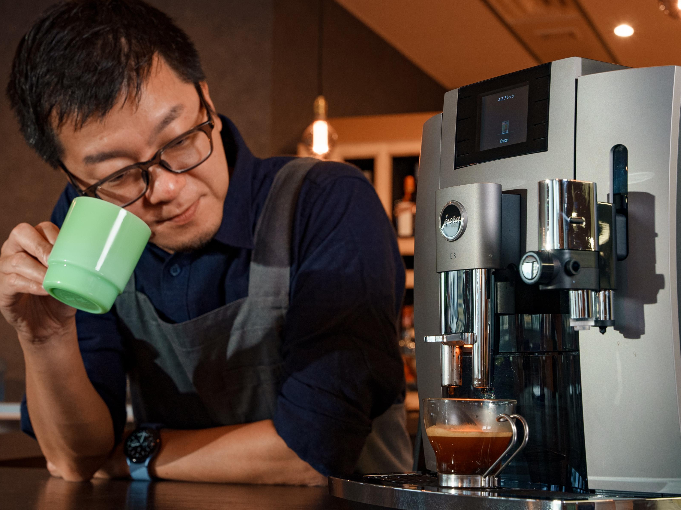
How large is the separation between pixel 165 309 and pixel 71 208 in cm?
42

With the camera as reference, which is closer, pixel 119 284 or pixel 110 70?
pixel 119 284

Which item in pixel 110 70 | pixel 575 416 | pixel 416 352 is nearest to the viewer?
pixel 575 416

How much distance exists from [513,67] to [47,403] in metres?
3.94

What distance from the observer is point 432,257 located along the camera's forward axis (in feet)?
2.39

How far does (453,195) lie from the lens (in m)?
0.63

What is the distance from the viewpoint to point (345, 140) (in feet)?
11.7

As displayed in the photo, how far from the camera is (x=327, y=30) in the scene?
3738 mm

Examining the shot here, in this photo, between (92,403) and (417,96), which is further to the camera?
(417,96)

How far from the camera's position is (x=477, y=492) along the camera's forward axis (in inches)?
23.3

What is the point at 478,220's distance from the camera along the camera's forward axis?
2.02 feet

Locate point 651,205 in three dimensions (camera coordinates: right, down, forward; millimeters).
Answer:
(234, -38, 582)

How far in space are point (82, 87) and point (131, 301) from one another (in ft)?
1.12

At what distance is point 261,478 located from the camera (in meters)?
0.98

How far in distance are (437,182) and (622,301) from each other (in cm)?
22

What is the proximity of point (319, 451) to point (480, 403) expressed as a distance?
371 mm

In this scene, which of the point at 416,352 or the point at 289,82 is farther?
the point at 289,82

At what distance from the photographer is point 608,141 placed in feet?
2.00

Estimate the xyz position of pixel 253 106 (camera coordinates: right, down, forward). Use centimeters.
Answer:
(-36, -61, 327)

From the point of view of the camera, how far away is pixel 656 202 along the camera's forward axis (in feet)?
1.90

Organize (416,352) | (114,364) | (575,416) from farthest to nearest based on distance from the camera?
1. (114,364)
2. (416,352)
3. (575,416)

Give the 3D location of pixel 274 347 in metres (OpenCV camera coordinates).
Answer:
(-0.09, 0.13, 1.13)

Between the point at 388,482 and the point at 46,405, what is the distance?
0.58 metres
